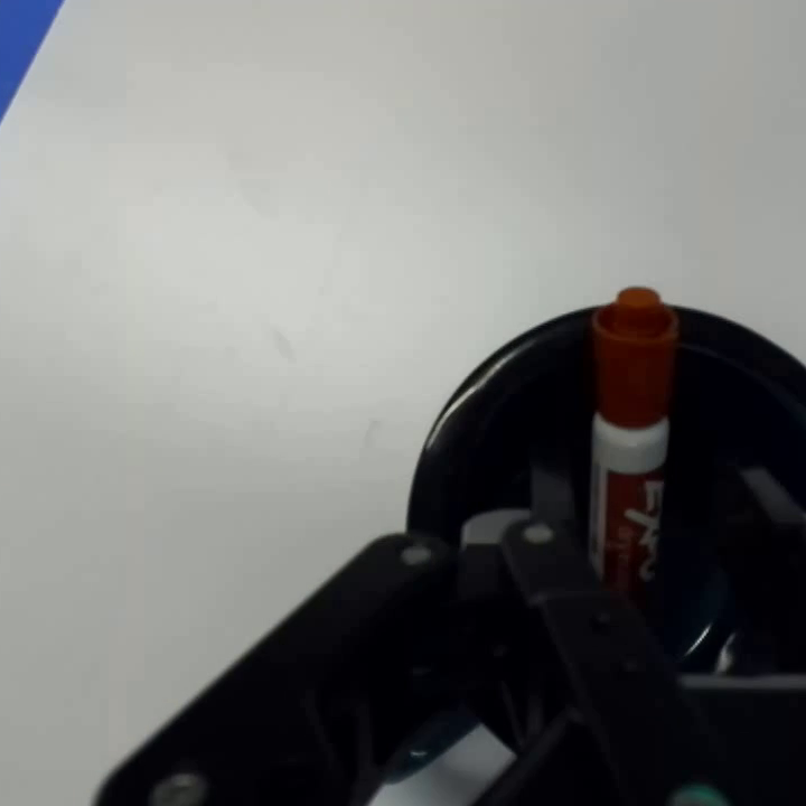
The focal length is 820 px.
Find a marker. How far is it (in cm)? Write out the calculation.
Location: (636, 322)
Edge pixels: (593, 440), (668, 441)
Apparent span = sqrt((668 - 593)**2 + (441 - 440)**2) = 75 px
Real span ~ 1.7 cm
Distance = focal length * real span / apparent span = 820 * 1.7 / 75 = 18.6 cm
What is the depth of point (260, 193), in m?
0.293
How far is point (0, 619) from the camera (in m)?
0.258
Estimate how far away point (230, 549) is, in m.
0.263
